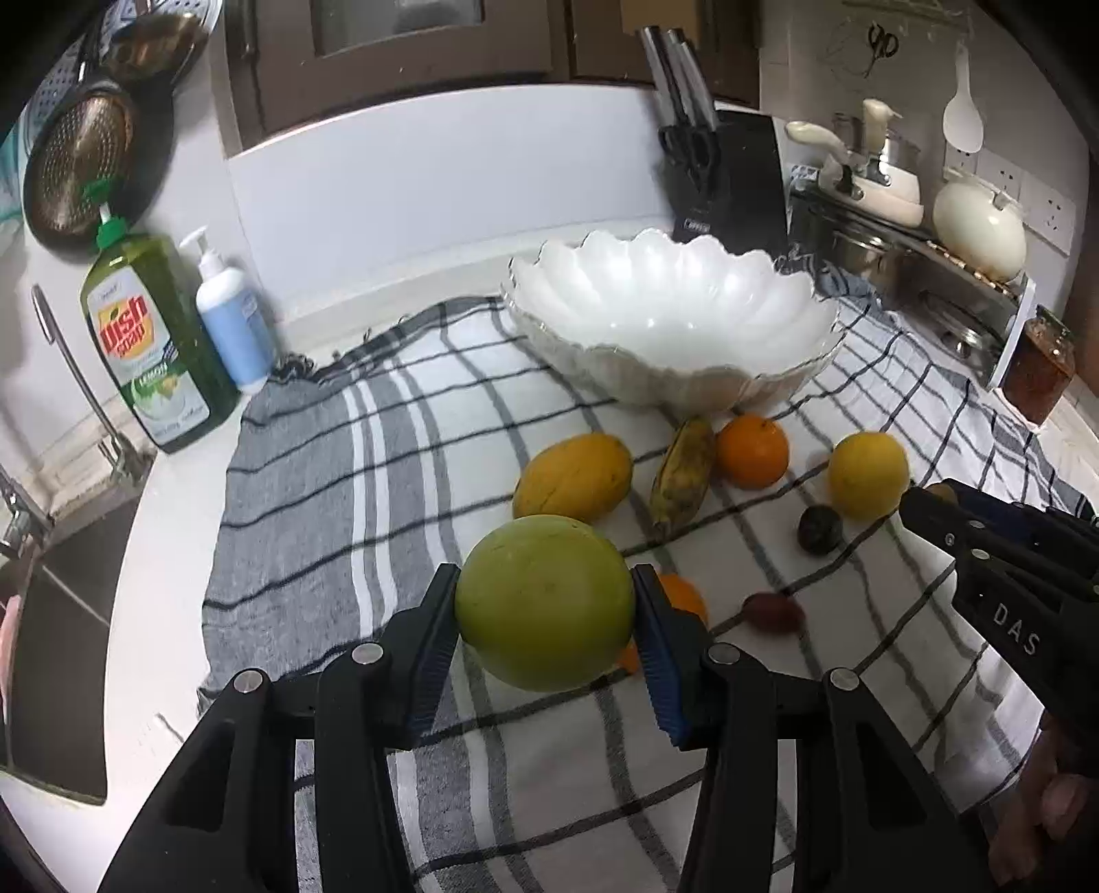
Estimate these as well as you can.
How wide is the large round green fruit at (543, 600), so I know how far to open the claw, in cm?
4.2 centimetres

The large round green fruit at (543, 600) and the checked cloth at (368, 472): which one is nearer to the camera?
the large round green fruit

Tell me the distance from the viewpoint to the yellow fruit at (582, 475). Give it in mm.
216 millimetres

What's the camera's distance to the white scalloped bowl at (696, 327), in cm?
37.0 centimetres

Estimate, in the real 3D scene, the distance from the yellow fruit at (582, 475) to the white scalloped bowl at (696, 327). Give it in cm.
24.1 centimetres

